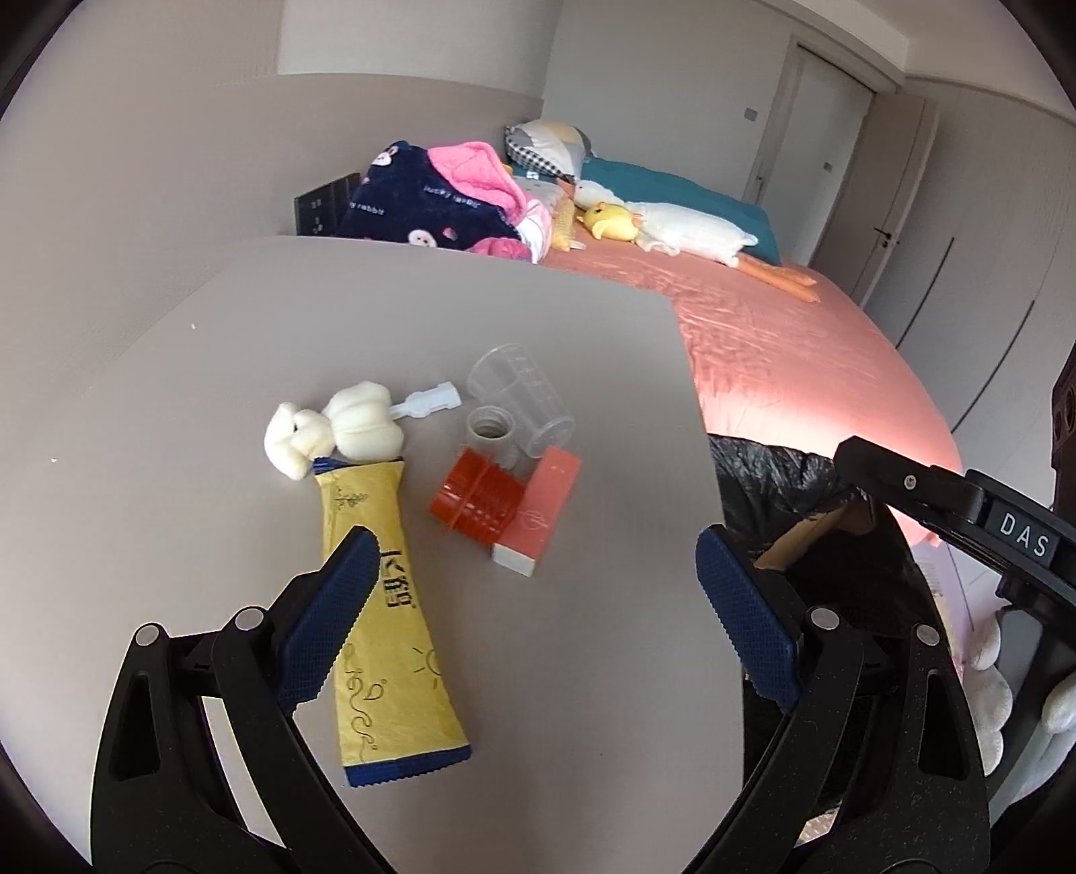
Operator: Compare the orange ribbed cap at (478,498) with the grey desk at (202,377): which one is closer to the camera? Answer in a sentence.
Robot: The orange ribbed cap is nearer.
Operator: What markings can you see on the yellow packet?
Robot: It has dark printed characters and simple line drawings, including a sun and a squiggly line.
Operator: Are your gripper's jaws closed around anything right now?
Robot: No, they're open and empty.
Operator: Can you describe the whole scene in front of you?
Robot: I'm above a grey tabletop in a bedroom, with a yellow packet, a soft white item, a clear plastic cup, a red ribbed piece and a pink box on it. To the right is a bin-like container lined with a black bag. Behind the table is a bed with pink bedding, pillows and plush toys, with doors further back.
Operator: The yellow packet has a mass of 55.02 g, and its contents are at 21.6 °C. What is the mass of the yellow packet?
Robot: 55.02 g
